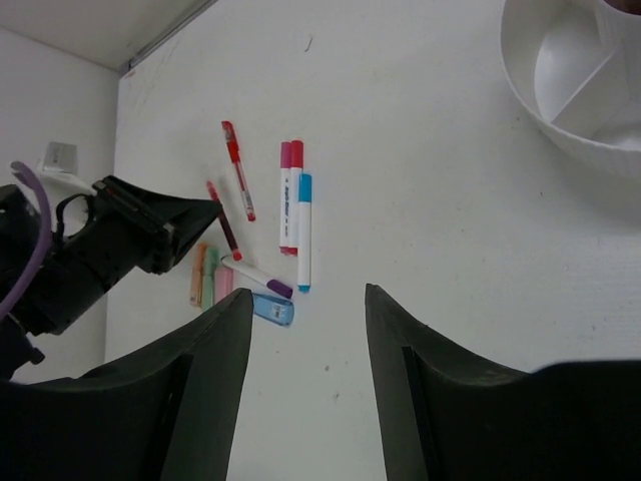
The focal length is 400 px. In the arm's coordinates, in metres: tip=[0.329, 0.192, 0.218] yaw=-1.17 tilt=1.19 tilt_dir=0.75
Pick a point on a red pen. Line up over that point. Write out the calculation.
Red pen: pixel (230, 135)
Where the gripper would land: (488, 304)
Error right in the image ≈ -0.296 m
Error up in the image ≈ 0.223 m
Image right, in the arm's axes = (cos(yaw), sin(yaw)) = (cos(-1.17), sin(-1.17)) = (0.390, -0.921)
Image up, in the arm's axes = (-sin(yaw), cos(yaw)) = (0.921, 0.390)
Move = error right × image right + error up × image up = -0.296 × (0.390, -0.921) + 0.223 × (0.921, 0.390) = (0.090, 0.360) m
Goal = tip + move = (0.329, 0.192) + (0.090, 0.360) = (0.419, 0.552) m
Distance to move = √(0.090² + 0.360²) = 0.371 m
Lined up before the move (within 0.02 m)? 0.371 ≥ 0.02, so no
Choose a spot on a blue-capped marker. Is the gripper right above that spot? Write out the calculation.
Blue-capped marker: pixel (305, 179)
Where the gripper would land: (488, 304)
Error right in the image ≈ -0.170 m
Error up in the image ≈ 0.134 m
Image right, in the arm's axes = (cos(yaw), sin(yaw)) = (cos(-1.17), sin(-1.17)) = (0.390, -0.921)
Image up, in the arm's axes = (-sin(yaw), cos(yaw)) = (0.921, 0.390)
Move = error right × image right + error up × image up = -0.170 × (0.390, -0.921) + 0.134 × (0.921, 0.390) = (0.057, 0.209) m
Goal = tip + move = (0.329, 0.192) + (0.057, 0.209) = (0.386, 0.401) m
Distance to move = √(0.057² + 0.209²) = 0.217 m
Lined up (within 0.02 m)? 0.217 ≥ 0.02, so no
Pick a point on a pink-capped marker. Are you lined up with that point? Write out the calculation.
Pink-capped marker: pixel (285, 147)
Where the gripper would land: (488, 304)
Error right in the image ≈ -0.194 m
Error up in the image ≈ 0.176 m
Image right, in the arm's axes = (cos(yaw), sin(yaw)) = (cos(-1.17), sin(-1.17)) = (0.390, -0.921)
Image up, in the arm's axes = (-sin(yaw), cos(yaw)) = (0.921, 0.390)
Move = error right × image right + error up × image up = -0.194 × (0.390, -0.921) + 0.176 × (0.921, 0.390) = (0.086, 0.247) m
Goal = tip + move = (0.329, 0.192) + (0.086, 0.247) = (0.415, 0.439) m
Distance to move = √(0.086² + 0.247²) = 0.262 m
Lined up (within 0.02 m)? 0.262 ≥ 0.02, so no
